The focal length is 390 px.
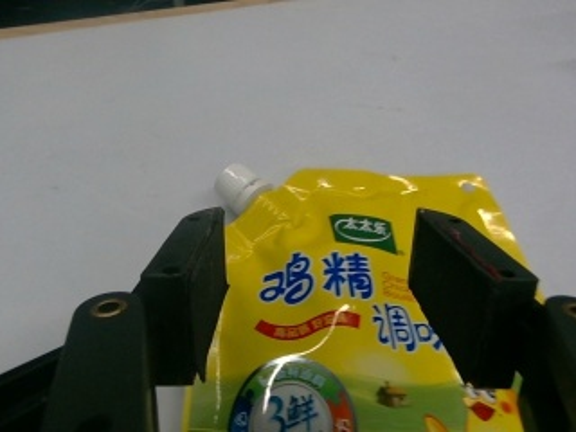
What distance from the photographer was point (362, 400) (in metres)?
0.13

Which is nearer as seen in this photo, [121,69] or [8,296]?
[8,296]

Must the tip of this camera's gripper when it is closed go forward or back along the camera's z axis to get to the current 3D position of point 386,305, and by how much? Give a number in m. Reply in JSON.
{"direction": "forward", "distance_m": 0.043}

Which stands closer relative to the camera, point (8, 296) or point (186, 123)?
point (8, 296)

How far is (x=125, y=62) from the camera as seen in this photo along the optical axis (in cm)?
29.1

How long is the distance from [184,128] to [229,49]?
10.2 cm

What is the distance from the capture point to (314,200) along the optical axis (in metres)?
0.19

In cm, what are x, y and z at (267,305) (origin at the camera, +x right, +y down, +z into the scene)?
(-0.8, 3.5, 15.5)

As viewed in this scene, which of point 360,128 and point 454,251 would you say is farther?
point 360,128

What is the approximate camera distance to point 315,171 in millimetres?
209

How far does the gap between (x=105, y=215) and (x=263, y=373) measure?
0.12 meters

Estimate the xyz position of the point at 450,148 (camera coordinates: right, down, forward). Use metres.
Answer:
(0.104, -0.043, 0.251)

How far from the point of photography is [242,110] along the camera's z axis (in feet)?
0.86

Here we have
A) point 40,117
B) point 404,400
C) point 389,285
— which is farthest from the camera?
point 40,117

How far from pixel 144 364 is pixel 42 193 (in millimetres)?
192

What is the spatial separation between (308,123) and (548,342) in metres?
0.21

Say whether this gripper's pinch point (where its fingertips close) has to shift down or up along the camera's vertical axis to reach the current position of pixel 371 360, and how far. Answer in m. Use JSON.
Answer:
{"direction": "down", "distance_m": 0.045}

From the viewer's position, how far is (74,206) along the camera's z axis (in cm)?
20.3

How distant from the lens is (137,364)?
0.05m

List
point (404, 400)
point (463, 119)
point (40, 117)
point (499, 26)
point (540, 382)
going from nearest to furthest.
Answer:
point (540, 382), point (404, 400), point (40, 117), point (463, 119), point (499, 26)

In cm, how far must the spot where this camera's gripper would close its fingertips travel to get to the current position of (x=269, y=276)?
5.7

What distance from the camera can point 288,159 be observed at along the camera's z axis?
236 millimetres

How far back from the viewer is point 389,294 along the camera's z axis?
6.34 inches

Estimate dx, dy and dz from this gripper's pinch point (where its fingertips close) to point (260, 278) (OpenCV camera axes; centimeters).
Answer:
(-1.9, 1.9, 5.2)

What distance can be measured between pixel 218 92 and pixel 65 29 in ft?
0.51

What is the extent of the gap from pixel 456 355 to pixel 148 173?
18.8 cm

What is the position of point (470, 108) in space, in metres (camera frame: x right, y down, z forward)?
(0.131, -0.077, 0.280)
